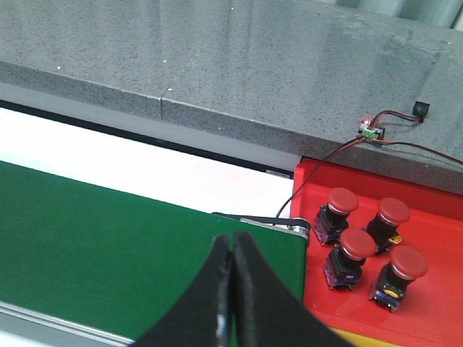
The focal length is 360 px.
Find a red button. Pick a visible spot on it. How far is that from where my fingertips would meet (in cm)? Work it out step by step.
Where the fingertips would meet: pixel (238, 262), depth ≈ 11.7 cm
Red button: pixel (359, 245), depth ≈ 38.0 cm
Ahead = object depth − fingertip depth = 38.0 − 11.7 = 26.3 cm
Right of the fingertips ≈ 13.5 cm
Down from the fingertips ≈ 5.3 cm
Straight-line distance = √(ahead² + right² + down²) = √(26.3² + 13.5² + 5.3²) = 30.0 cm
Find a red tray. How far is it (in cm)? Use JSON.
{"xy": [427, 319], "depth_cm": 40.7}
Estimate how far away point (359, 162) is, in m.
0.501
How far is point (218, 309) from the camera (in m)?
0.072
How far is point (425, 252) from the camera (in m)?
0.482
